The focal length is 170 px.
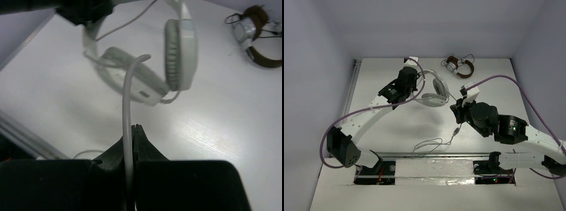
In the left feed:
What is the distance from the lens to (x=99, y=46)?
59.1 cm

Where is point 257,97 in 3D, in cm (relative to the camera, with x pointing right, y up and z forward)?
(32.5, 2.8, 48.2)

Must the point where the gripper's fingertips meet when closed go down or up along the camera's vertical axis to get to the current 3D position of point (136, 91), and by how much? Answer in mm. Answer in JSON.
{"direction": "up", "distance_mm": 44}

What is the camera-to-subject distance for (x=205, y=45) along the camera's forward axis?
0.557 meters

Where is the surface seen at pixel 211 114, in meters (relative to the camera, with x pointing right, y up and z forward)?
(0.191, -0.021, 0.475)

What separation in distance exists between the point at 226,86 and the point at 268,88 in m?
0.116

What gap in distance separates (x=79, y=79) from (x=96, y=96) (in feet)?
0.279

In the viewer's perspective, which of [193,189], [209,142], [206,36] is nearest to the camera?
[193,189]

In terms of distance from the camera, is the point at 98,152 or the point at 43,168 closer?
the point at 43,168

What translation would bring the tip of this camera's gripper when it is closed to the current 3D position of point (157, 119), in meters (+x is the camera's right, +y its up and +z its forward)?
(0.050, -0.017, 0.333)

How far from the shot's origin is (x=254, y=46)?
53.8 centimetres

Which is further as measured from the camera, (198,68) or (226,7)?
(226,7)

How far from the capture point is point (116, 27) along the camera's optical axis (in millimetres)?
617

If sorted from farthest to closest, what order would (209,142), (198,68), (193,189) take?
(198,68) → (209,142) → (193,189)

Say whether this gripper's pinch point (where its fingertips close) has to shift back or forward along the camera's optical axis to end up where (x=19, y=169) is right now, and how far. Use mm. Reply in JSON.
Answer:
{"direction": "back", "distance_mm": 116}

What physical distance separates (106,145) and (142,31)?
0.403m

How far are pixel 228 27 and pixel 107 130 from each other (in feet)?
1.695

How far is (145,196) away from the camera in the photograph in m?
0.030

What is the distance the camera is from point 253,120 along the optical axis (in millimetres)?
459

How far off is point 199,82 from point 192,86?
0.078ft

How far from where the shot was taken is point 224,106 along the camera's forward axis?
480mm

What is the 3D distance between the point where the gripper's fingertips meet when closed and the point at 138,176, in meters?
0.116

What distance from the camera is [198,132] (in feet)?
1.514

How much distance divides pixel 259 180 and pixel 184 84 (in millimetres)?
323

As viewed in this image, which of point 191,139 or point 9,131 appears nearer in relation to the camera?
point 191,139

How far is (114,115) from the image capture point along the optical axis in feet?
1.631

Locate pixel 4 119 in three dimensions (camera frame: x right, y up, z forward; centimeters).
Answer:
(-41.5, -3.9, 51.9)
